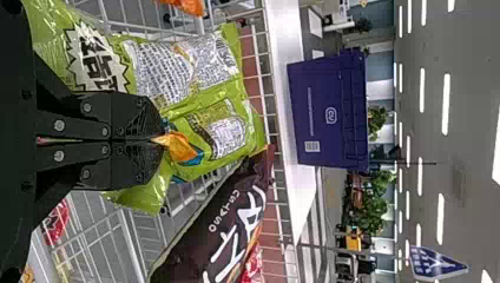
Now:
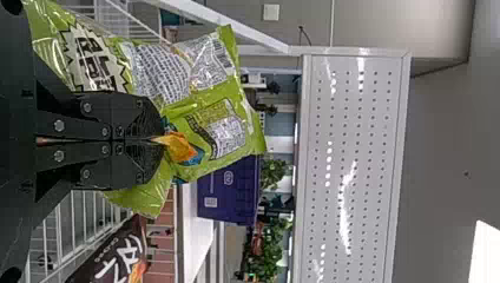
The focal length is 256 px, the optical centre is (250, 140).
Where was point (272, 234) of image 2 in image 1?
[374, 187]
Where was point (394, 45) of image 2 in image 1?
out of view
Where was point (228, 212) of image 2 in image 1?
[333, 157]
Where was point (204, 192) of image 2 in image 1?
[304, 136]
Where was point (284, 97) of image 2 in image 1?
[377, 34]
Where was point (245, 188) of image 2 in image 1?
[354, 125]
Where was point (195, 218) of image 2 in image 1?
[296, 166]
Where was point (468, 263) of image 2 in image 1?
out of view
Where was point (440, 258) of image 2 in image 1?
out of view
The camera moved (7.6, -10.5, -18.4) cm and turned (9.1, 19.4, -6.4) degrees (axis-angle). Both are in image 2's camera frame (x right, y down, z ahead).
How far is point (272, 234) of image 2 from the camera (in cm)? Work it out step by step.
In image 1: (374, 187)
Lens distortion: small
With the camera's turn undone = (374, 187) rotated by (-9.1, -19.4, 6.4) degrees = (274, 233)
Disparity in x = 274 − 272 = 2 px, too small to triangulate
Depth by eye ≈ 963.4 cm
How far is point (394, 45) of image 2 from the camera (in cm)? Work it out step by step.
In image 1: out of view, so can't triangulate
Depth by eye ≈ 196.2 cm
